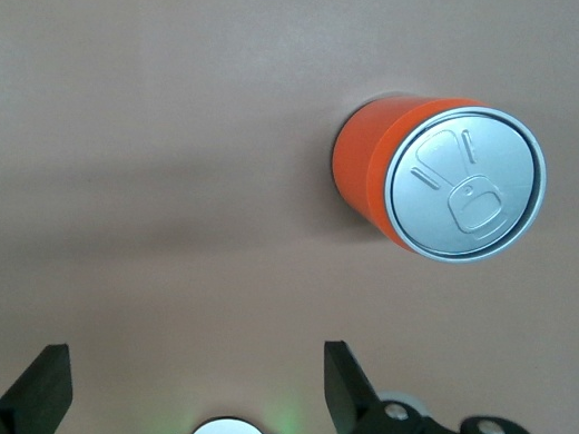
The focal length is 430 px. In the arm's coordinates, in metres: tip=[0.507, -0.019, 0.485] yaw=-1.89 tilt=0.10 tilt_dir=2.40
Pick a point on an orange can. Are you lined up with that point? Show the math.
Orange can: at (444, 173)
Going straight down, the gripper lands at: (229, 164)
Gap right in the picture: about 0.222 m
Gap up in the picture: about 0.020 m, after correcting for the viewing angle (in raw pixels, the point is below the landing spot)
Picture right, in the arm's axes = (cos(yaw), sin(yaw)) = (cos(-1.89), sin(-1.89)) = (-0.314, -0.949)
Picture up, in the arm's axes = (-sin(yaw), cos(yaw)) = (0.949, -0.314)
Move = gap right * picture right + gap up * picture up = 0.222 * (-0.314, -0.949) + 0.020 * (0.949, -0.314) = (-0.051, -0.217) m
Goal = tip + move = (0.507, -0.019) + (-0.051, -0.217) = (0.456, -0.236) m
Distance to move = sqrt((-0.051)^2 + (-0.217)^2) = 0.223 m
Lined up (within 0.02 m)? 0.223 >= 0.02, so no
